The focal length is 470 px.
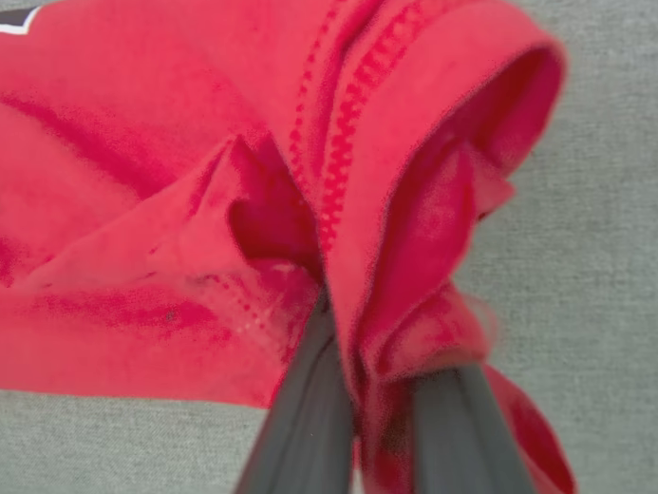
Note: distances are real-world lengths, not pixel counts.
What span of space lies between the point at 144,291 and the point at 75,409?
0.061 m

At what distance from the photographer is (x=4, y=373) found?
0.186 m

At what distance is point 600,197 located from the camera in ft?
0.423

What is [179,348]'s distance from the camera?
6.50 inches

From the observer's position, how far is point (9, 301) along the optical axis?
6.79 inches

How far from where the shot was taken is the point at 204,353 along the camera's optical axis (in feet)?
0.534

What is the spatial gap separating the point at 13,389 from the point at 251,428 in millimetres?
95

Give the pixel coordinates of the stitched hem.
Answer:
[426,96]

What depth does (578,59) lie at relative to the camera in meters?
0.128

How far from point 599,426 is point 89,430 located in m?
0.176

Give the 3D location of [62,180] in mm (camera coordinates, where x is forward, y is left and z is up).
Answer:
(157, 86, 22)

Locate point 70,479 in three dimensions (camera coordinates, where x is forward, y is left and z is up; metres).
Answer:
(0.189, 0.097, -0.088)

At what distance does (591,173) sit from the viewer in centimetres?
12.9

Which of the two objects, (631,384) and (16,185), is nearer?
(631,384)

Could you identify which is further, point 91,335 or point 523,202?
point 91,335

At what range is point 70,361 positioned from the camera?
176mm

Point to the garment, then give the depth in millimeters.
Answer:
(103, 163), 156 millimeters

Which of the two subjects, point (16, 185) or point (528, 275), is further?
point (16, 185)

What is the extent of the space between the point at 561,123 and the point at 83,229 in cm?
15.5
